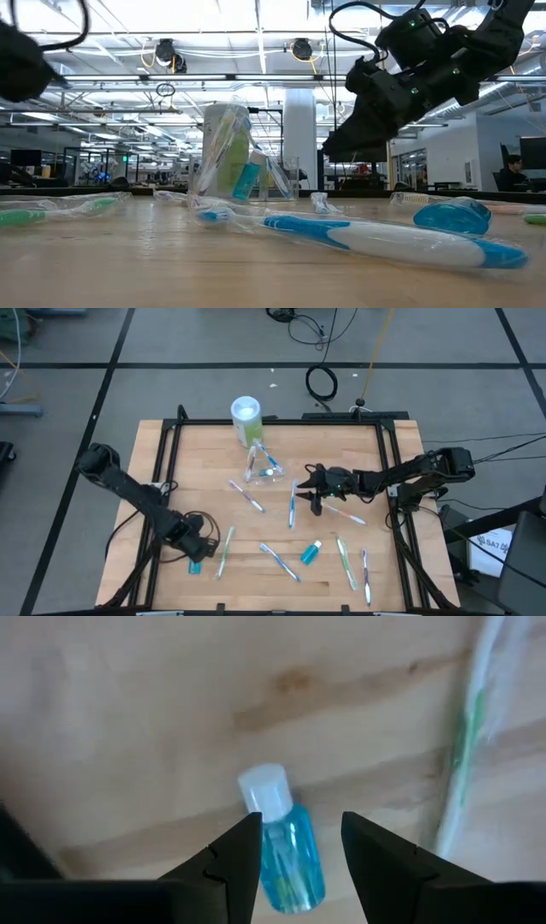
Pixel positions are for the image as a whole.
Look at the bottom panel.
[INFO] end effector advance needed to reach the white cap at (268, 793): 23 mm
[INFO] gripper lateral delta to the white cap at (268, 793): 13 mm left
